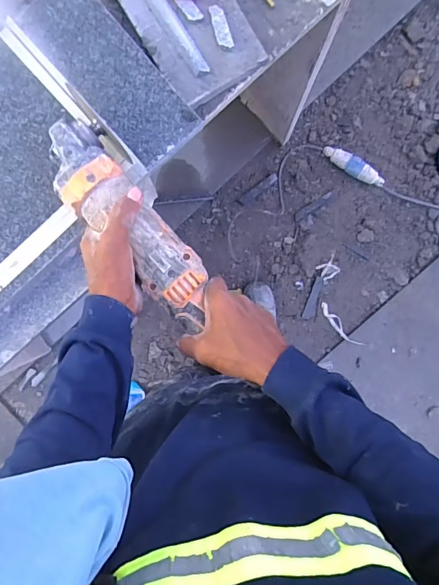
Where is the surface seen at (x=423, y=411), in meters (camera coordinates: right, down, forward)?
(0.613, 0.357, 1.311)

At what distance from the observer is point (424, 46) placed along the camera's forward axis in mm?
1237

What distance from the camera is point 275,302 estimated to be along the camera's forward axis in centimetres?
132.6

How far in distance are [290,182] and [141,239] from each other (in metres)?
0.94

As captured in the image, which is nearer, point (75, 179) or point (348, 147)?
point (75, 179)

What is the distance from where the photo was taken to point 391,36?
1227 millimetres

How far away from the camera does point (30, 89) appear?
1.758ft

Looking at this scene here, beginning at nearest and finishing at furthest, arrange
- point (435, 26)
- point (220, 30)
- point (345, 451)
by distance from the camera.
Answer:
point (345, 451)
point (220, 30)
point (435, 26)

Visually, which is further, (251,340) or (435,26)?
(435,26)

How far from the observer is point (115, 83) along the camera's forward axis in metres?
0.53

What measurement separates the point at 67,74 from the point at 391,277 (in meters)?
1.06

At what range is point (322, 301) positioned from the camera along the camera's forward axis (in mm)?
1329

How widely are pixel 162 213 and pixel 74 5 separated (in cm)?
79.1

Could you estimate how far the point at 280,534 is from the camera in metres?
0.28

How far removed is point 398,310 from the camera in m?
1.30

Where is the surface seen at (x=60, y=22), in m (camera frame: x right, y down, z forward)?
(-0.192, -0.326, 0.526)

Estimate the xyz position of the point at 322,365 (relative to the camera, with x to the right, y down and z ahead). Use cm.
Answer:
(31.7, 22.4, 133.9)

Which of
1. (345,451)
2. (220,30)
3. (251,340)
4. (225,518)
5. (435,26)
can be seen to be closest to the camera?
(225,518)

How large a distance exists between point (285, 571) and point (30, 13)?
634 millimetres

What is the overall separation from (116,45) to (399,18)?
1029 mm

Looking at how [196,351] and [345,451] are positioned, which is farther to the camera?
[196,351]

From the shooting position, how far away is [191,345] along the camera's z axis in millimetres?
453

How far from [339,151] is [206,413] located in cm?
102.7
